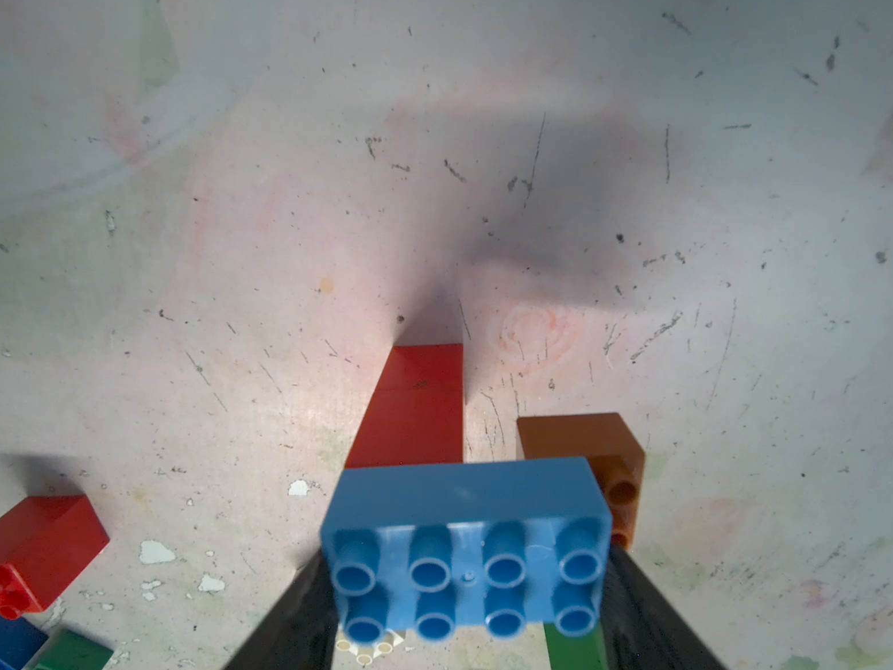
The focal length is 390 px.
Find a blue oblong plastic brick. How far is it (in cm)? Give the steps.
Position in the image: (502, 531)
Edges: (327, 557), (608, 545)
Apparent size = sqrt((608 - 327)^2 + (557 - 545)^2) = 281 px
Physical size ≈ 5.7 cm
Depth = focal length * physical size / apparent size = 390 * 5.7 / 281 = 7.9 cm
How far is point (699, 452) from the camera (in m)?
0.196
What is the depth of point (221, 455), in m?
0.198
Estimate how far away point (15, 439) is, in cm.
19.5
